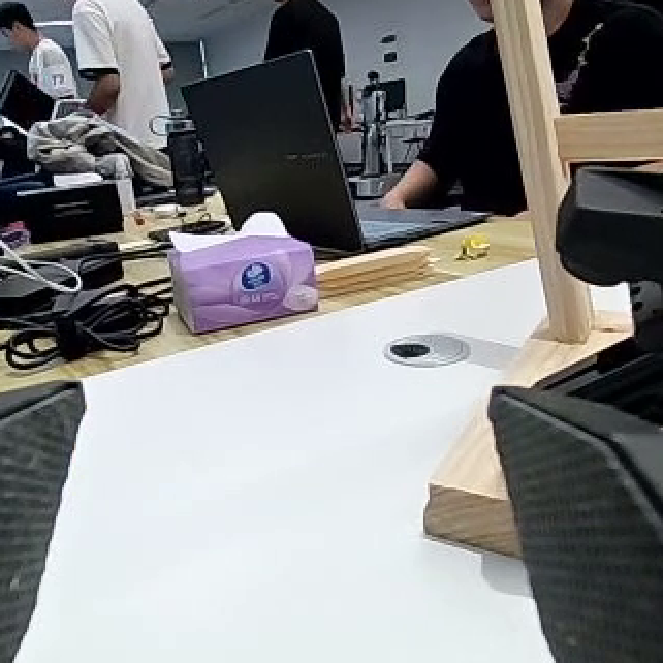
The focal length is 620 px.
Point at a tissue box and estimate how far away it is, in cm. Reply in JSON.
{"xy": [242, 279], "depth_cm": 55.2}
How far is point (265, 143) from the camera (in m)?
0.842
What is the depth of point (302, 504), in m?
0.289
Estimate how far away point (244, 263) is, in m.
0.558
